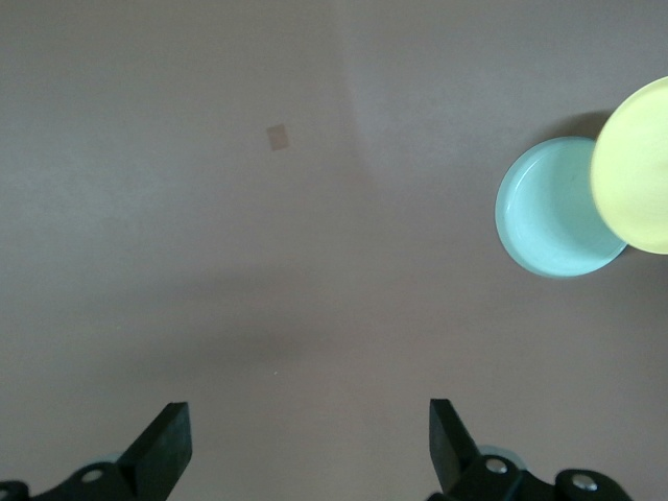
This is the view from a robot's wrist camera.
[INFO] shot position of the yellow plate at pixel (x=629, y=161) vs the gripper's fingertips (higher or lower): higher
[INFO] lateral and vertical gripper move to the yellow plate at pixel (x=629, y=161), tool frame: right 30.3 cm and up 13.5 cm
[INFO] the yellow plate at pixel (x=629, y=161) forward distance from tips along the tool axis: 25.0 cm
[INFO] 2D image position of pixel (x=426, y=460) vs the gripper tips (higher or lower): lower
